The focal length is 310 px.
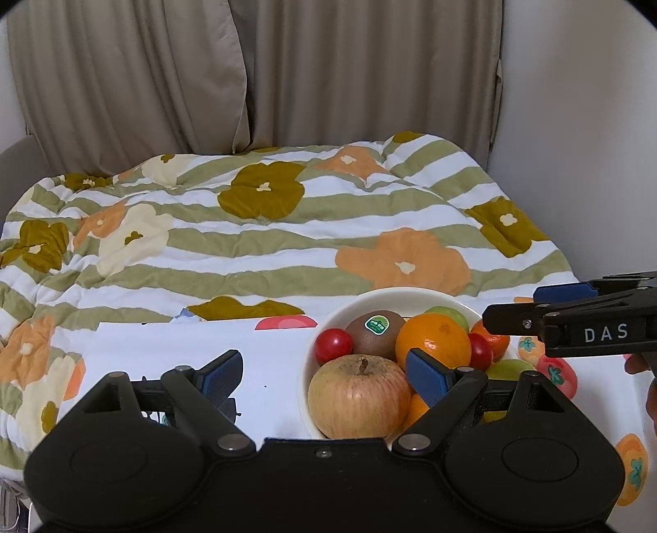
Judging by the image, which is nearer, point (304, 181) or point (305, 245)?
point (305, 245)

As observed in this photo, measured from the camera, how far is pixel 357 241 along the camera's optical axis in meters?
0.69

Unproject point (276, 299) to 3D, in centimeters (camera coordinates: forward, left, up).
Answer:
(58.7, 9.1, -2.9)

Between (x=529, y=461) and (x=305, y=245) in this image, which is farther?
(x=305, y=245)

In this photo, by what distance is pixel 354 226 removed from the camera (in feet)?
2.33

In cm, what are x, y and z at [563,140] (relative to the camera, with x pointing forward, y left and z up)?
(68.8, -78.7, 47.3)

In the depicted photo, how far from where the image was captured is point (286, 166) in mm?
848

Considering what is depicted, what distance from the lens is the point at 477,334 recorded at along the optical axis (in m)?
0.23

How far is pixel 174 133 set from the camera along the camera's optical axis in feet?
3.37

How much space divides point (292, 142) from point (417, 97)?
1.802 ft

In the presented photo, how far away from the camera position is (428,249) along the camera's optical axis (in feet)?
2.12

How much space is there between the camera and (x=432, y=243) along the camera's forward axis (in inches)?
25.91

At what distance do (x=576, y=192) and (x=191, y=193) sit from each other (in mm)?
1216

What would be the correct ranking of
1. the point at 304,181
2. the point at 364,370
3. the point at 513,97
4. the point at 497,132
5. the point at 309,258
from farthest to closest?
the point at 497,132 > the point at 513,97 > the point at 304,181 > the point at 309,258 > the point at 364,370

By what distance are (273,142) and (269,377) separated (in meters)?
1.07

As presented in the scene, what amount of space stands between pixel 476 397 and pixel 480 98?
4.441 ft

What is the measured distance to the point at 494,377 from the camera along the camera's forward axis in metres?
0.19

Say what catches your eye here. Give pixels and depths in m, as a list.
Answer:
- apple (357, 396): 0.183 m
- white cloth (267, 357): 0.286 m
- kiwi (376, 332): 0.249 m
- flowered striped quilt (267, 230): 0.725 m
- white bowl (372, 296): 0.293 m
